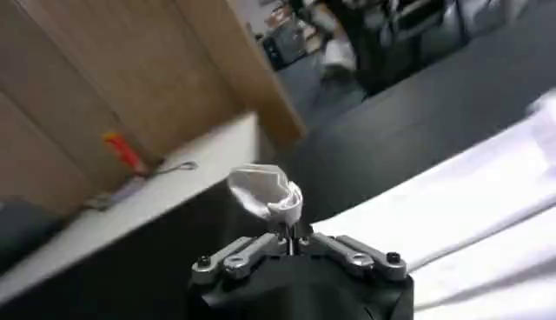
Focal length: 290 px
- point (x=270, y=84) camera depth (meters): 1.062
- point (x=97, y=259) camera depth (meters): 0.716
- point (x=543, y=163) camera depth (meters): 0.276
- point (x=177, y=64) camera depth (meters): 1.303
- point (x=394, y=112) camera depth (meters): 0.509
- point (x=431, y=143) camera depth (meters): 0.390
